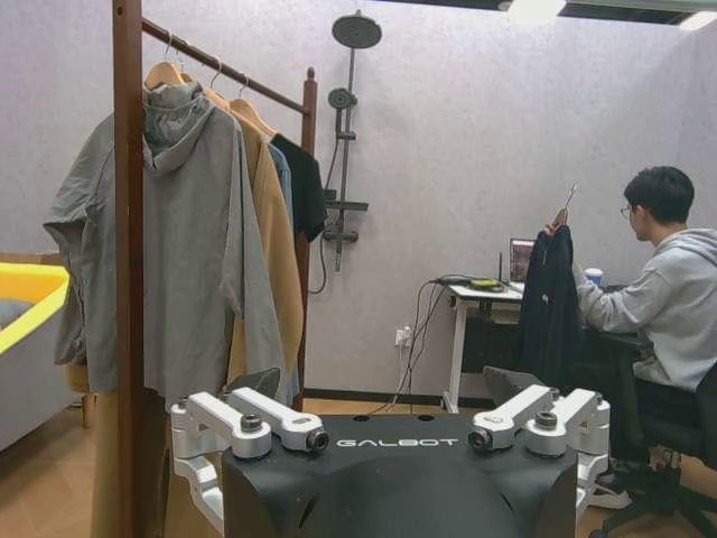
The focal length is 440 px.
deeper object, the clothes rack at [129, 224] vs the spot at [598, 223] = spot at [598, 223]
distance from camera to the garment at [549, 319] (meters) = 1.34
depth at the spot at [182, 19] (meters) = 2.31
